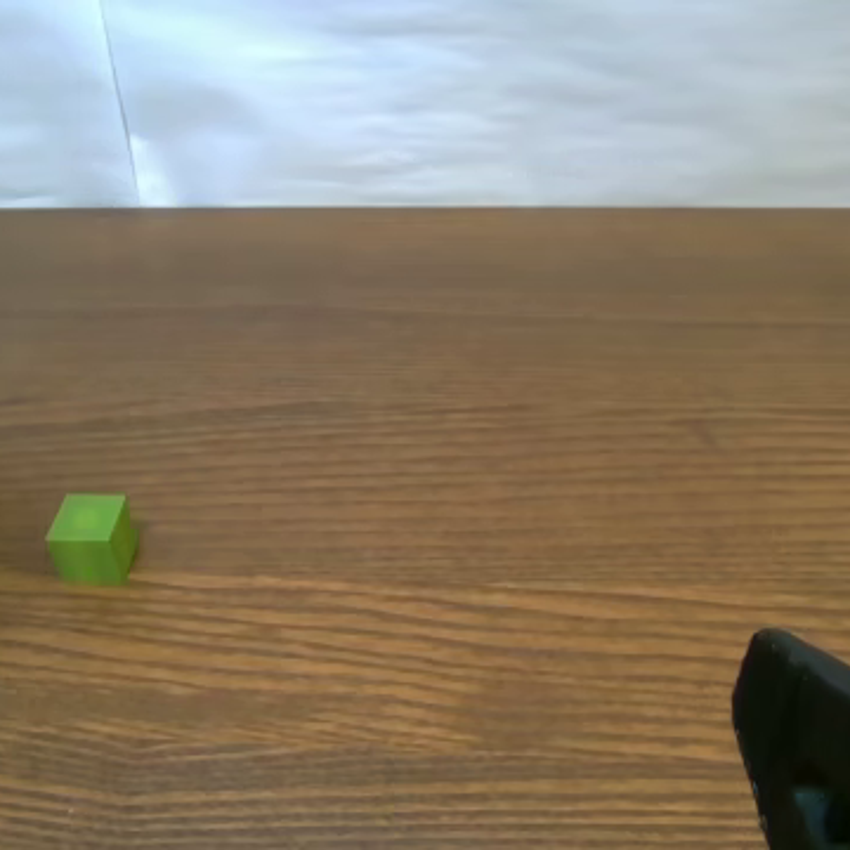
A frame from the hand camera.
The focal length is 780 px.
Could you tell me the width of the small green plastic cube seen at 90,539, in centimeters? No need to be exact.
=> ~3 cm
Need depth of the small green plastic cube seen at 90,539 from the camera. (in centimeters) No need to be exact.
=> ~31 cm
